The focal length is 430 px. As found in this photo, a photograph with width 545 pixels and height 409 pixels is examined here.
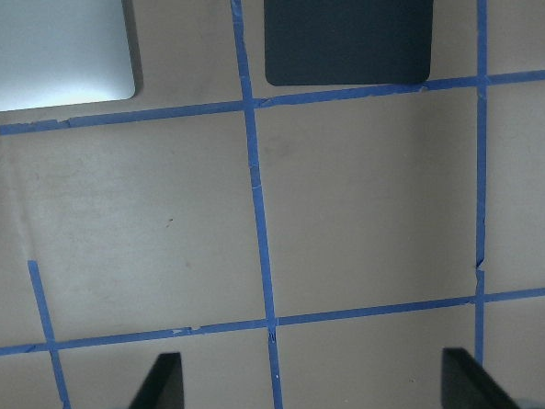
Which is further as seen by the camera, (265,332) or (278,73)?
(265,332)

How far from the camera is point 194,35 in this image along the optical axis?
1.361ft

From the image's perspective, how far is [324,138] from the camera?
43.9 centimetres

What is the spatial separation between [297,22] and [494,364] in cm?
44.5

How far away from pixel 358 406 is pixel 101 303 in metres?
0.32

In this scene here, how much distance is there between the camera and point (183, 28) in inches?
16.27

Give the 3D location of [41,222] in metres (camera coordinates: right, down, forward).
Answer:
(-0.241, 0.019, 0.449)

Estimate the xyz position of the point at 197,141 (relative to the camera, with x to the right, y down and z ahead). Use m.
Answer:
(-0.077, -0.065, 0.436)

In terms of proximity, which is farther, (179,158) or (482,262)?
(482,262)

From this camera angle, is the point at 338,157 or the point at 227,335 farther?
the point at 227,335

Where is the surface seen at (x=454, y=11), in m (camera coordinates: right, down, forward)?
(0.179, -0.190, 0.417)

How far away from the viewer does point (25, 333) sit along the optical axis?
474 millimetres

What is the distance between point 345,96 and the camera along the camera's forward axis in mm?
431

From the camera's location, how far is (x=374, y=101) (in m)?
0.43

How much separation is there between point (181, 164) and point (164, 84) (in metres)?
0.08

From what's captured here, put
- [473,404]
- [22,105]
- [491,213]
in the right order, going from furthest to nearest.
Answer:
[491,213] > [22,105] > [473,404]

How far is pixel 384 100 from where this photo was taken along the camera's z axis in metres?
0.43

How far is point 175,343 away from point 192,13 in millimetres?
348

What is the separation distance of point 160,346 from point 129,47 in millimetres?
319

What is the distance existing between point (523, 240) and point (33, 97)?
1.744ft

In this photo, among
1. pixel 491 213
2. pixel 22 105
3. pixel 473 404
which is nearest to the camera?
pixel 473 404

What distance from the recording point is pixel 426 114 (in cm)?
43.7

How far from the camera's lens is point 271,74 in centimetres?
42.4
